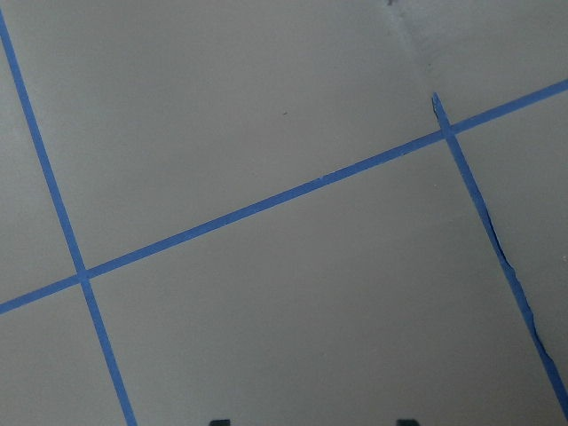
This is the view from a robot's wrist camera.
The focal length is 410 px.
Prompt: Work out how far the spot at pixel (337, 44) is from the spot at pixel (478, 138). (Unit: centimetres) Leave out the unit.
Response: 17.1

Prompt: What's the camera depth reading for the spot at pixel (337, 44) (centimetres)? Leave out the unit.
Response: 42.7

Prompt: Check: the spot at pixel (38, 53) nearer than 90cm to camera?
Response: Yes.

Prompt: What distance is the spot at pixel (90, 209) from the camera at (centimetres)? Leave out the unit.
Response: 43.9

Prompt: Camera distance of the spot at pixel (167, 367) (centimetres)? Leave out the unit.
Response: 42.1

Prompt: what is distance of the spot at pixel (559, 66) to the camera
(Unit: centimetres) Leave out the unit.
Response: 40.5

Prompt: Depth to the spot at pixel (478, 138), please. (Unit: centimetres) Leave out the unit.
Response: 40.8

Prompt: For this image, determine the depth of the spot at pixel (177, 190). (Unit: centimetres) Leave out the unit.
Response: 43.2

